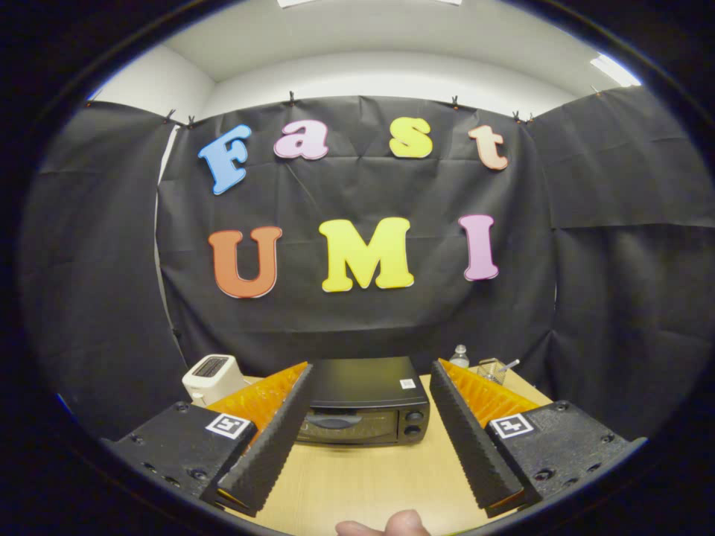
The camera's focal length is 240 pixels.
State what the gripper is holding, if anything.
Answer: The gripper is open and holding nothing.
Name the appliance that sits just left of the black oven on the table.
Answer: A white toaster sits just left of the black oven.
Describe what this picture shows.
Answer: A fisheye view shows two gripper fingers over a wooden table with kitchen items, in front of black curtains with colorful letters spelling "Fast UMI".
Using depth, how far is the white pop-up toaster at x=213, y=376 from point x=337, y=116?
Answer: Around 46.9in.
